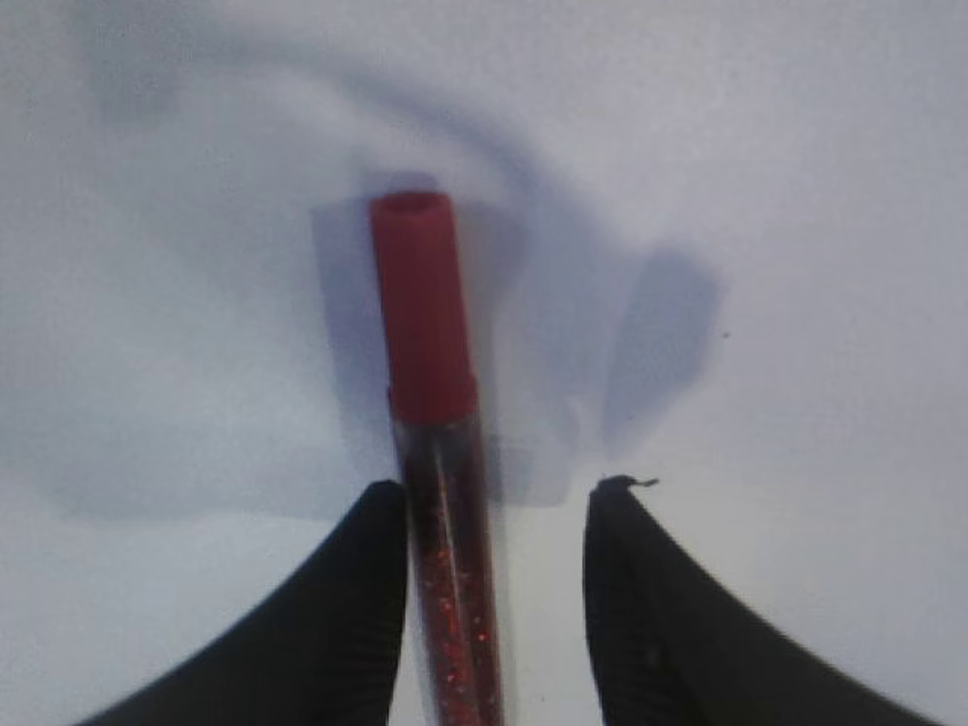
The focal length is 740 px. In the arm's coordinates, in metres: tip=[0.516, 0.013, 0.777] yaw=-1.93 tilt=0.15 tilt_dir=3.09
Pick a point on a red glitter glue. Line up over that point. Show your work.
Red glitter glue: pixel (431, 452)
Where the gripper would land: (497, 517)
Error right in the picture ≈ -0.009 m
Error up in the picture ≈ 0.017 m
Picture right, in the arm's axes = (cos(yaw), sin(yaw)) = (cos(-1.93), sin(-1.93)) = (-0.352, -0.936)
Picture up, in the arm's axes = (-sin(yaw), cos(yaw)) = (0.936, -0.352)
Move = error right × picture right + error up × picture up = -0.009 × (-0.352, -0.936) + 0.017 × (0.936, -0.352) = (0.019, 0.002) m
Target = tip + move = (0.516, 0.013) + (0.019, 0.002) = (0.535, 0.015) m
Length of the move = √(0.019² + 0.002²) = 0.019 m
Lined up to begin with (within 0.02 m)? 0.019 < 0.02, so yes
